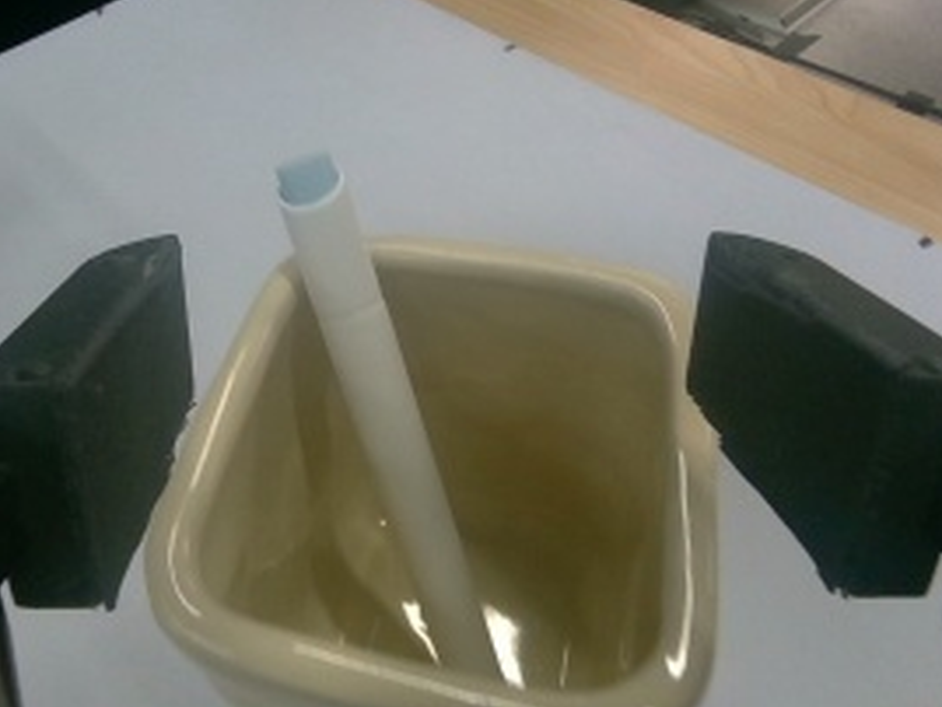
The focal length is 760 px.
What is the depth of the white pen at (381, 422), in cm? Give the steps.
Physical size ≈ 1.2 cm
Opposite edges: (359, 429), (420, 411)
Size in pixels = √((420 − 359)² + (429 − 411)²) = 64 px
Depth = focal length × physical size / size in pixels = 760 × 1.2 / 64 = 14.2 cm
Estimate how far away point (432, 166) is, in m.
0.32
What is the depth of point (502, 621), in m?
0.20
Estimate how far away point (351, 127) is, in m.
0.34
